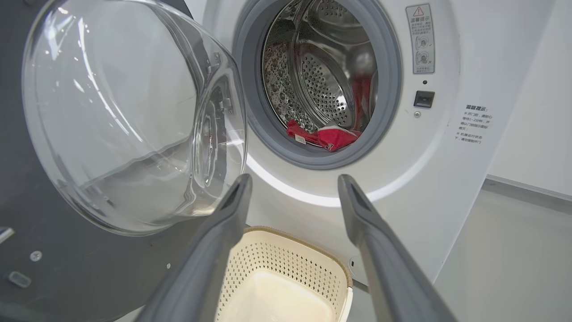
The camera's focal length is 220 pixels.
**Question:** Distance from camera to pixel (447, 151): does it exceed 7 inches? True or false?
**Answer:** True

**Question:** Distance from camera to pixel (444, 182): does it exceed 4.8 inches? True or false?
**Answer:** True

**Question:** Distance from camera to pixel (410, 146): does it exceed 21 inches? True or false?
**Answer:** False

**Question:** Distance from camera to pixel (383, 280): does it exceed 1 inch? True or false?
**Answer:** True

**Question:** Distance from camera to pixel (466, 48): does it exceed 4 inches? True or false?
**Answer:** True

**Question:** Distance from camera to pixel (492, 108): does it exceed 6 inches? True or false?
**Answer:** True

